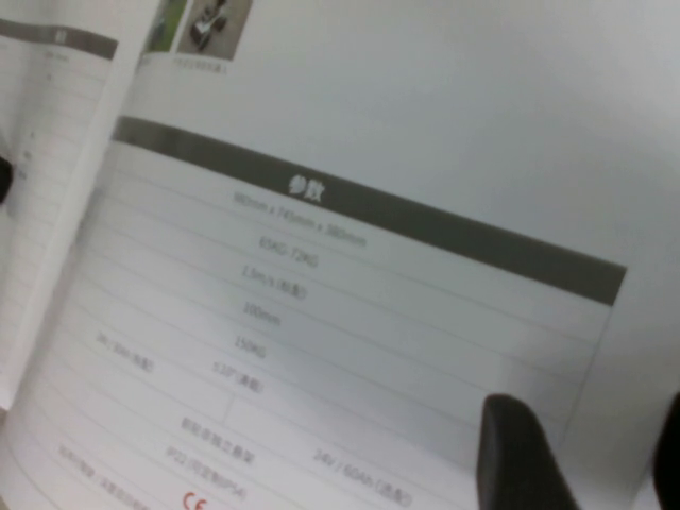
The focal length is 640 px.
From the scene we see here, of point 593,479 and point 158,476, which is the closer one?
point 593,479

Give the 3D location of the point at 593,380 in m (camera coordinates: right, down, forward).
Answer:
(0.050, 0.022, 0.128)

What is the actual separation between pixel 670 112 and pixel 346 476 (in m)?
0.10

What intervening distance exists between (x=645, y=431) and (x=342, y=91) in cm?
9.9

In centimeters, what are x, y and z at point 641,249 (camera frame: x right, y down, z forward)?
(5.9, -0.4, 12.7)

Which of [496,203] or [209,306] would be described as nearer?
[496,203]

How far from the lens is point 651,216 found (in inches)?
5.01

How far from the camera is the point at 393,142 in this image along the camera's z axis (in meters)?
0.15

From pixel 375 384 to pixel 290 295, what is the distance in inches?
1.17

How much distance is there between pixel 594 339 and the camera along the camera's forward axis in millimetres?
129

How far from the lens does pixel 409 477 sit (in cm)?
14.0

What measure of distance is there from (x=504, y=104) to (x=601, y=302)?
0.05m

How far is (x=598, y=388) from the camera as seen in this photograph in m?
0.13

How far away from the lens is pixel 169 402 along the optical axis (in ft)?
0.55

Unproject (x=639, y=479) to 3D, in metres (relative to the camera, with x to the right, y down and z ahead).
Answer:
(0.057, 0.040, 0.123)

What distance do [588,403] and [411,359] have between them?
1.43 inches

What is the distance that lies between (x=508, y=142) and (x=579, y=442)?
63 mm

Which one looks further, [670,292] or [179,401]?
[179,401]

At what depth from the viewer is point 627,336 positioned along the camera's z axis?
127 millimetres

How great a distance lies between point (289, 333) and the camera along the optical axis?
154 mm

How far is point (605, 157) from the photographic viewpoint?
0.433 ft
